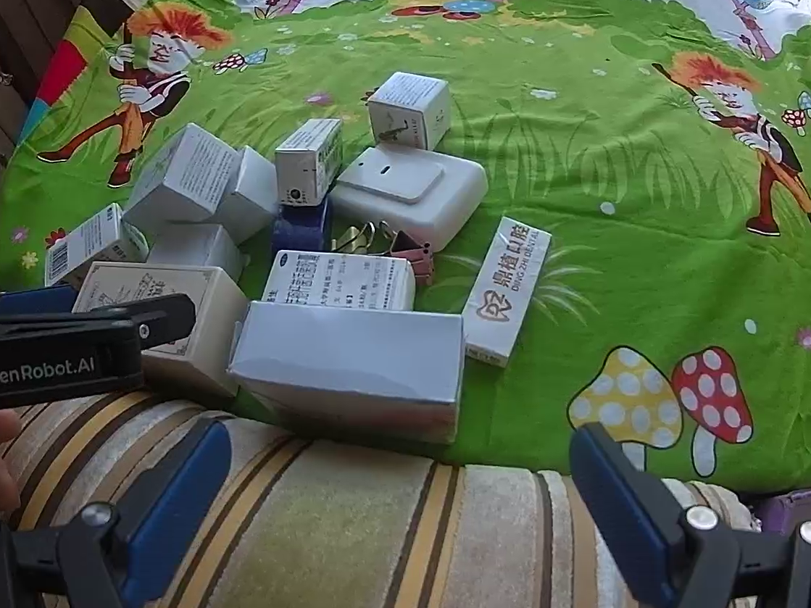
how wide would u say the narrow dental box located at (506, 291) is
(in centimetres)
About 3.0 centimetres across.
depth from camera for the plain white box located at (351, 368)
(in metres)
The depth is 0.156 metres.
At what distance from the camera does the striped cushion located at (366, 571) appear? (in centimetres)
Around 12.0 centimetres.
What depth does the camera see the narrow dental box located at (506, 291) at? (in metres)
Close to 0.219 metres.
